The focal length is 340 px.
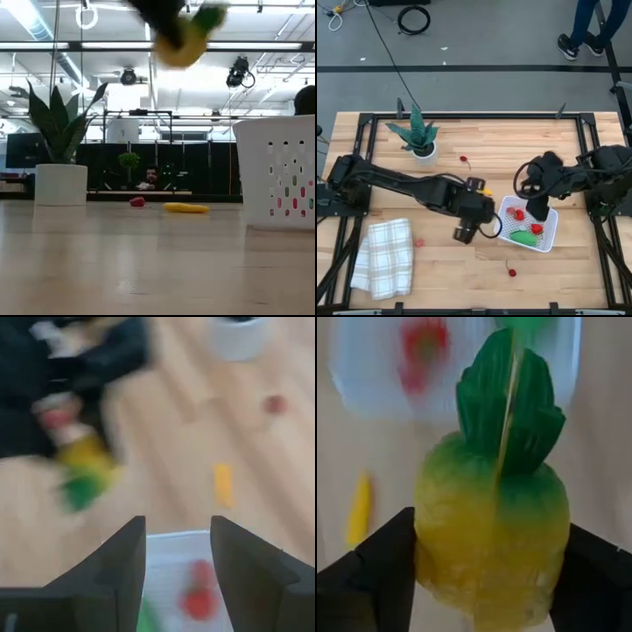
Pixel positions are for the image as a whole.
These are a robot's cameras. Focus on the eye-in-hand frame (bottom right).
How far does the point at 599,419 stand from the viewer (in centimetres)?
26.1

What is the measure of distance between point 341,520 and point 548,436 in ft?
0.861

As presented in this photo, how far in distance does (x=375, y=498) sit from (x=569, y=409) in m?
0.177

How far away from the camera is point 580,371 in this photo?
263 mm

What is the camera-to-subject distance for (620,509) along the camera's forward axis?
258 mm

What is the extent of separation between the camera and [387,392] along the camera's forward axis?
0.288 metres

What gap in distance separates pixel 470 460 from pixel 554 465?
198 mm

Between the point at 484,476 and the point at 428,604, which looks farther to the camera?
the point at 428,604

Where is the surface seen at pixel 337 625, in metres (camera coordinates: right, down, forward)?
(-0.018, 0.020, 0.043)

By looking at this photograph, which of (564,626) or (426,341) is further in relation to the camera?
(426,341)

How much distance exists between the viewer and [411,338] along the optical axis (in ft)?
0.933

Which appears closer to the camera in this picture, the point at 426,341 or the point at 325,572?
the point at 325,572

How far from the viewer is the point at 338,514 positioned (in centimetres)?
29.4

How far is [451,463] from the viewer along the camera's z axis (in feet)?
0.258

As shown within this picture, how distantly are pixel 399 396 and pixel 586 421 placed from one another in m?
0.155

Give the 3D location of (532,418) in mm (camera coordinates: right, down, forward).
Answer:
(12, -12, 73)

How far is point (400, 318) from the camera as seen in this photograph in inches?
11.29
